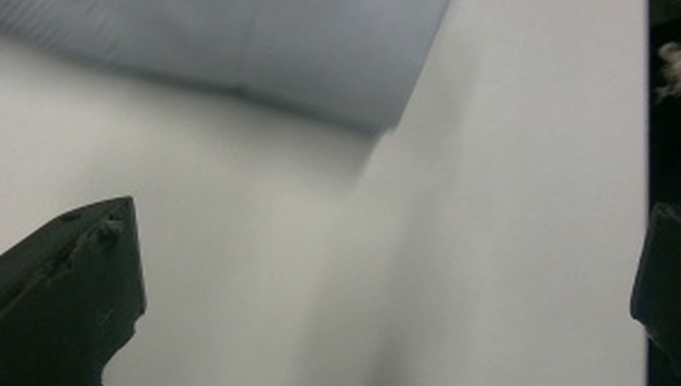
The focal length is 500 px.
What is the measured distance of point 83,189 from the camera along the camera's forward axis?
0.176 metres

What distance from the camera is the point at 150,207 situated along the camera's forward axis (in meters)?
0.175

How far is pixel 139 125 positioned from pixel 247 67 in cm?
4.7

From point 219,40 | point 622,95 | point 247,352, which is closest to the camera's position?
point 247,352

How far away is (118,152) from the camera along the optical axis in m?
0.183

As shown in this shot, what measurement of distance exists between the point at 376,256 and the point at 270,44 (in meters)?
0.084

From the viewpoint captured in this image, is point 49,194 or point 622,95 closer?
point 49,194

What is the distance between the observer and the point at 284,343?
0.159 m

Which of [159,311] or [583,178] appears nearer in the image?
[159,311]

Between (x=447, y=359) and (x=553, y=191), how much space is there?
3.03 inches

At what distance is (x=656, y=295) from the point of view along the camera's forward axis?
83 millimetres

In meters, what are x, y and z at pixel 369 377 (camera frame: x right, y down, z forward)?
(0.009, 0.059, 0.157)

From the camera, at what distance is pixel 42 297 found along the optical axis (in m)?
0.064

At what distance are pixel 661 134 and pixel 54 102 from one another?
0.918ft

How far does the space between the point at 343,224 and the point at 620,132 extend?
0.398ft

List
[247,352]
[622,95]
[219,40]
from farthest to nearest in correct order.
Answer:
1. [622,95]
2. [219,40]
3. [247,352]

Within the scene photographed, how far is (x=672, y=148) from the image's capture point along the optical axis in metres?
0.240

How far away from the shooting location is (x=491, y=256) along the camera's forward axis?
177mm

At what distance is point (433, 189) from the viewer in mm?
186

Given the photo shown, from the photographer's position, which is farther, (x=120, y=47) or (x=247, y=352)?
(x=120, y=47)

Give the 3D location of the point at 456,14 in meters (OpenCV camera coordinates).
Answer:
(0.052, -0.079, 0.223)

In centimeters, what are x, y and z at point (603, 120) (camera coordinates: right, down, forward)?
(10.8, -3.0, 20.5)
